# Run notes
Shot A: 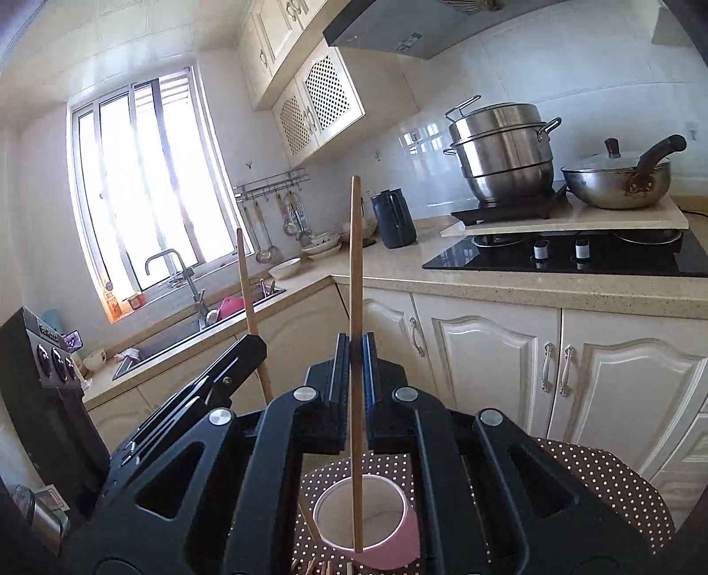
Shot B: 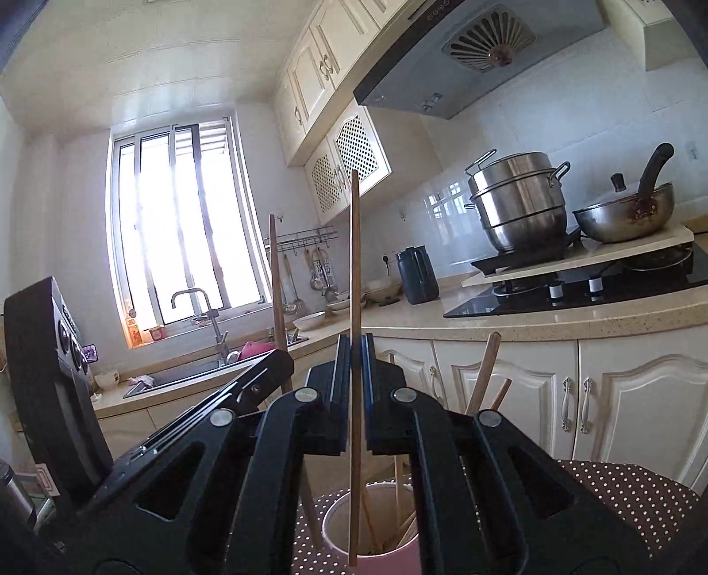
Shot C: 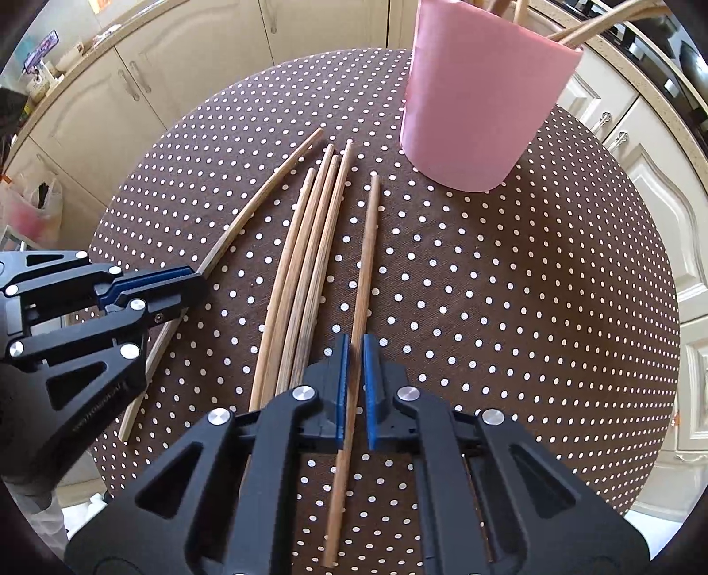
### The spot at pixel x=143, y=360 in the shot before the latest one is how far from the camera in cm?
106.8

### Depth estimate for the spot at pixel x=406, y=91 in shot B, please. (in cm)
78.7

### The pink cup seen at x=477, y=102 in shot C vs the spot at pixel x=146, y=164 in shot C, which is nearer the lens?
pink cup seen at x=477, y=102 in shot C

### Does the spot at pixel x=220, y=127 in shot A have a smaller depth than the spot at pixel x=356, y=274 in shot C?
Nope

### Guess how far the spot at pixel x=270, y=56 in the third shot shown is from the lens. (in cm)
59.9

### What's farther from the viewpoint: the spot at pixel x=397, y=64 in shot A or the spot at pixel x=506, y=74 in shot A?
spot at pixel x=397, y=64 in shot A

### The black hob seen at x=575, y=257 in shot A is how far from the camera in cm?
42.7

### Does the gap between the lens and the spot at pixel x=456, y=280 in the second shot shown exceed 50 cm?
Yep

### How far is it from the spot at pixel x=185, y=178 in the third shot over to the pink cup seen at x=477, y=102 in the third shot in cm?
18.1

